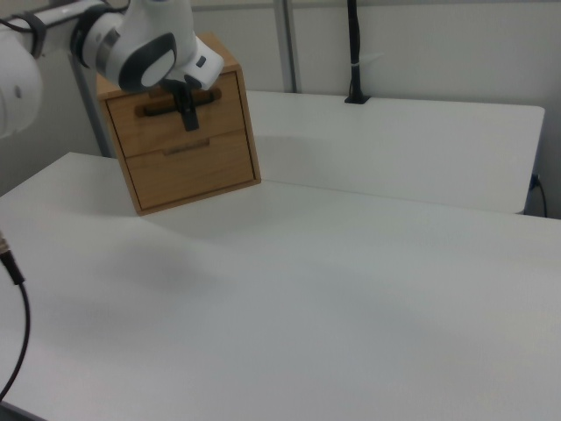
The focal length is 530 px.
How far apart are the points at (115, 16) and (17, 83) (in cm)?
24.8
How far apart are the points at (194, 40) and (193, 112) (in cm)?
14.8
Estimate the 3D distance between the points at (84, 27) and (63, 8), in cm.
4.1
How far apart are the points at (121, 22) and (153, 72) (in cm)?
8.5
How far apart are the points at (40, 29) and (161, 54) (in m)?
0.17
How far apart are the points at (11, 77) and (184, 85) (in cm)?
38.9
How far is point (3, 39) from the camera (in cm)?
64.3
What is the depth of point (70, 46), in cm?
81.1
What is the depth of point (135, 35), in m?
0.78
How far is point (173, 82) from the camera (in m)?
0.95
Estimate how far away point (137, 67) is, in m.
0.79
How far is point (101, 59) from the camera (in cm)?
79.2
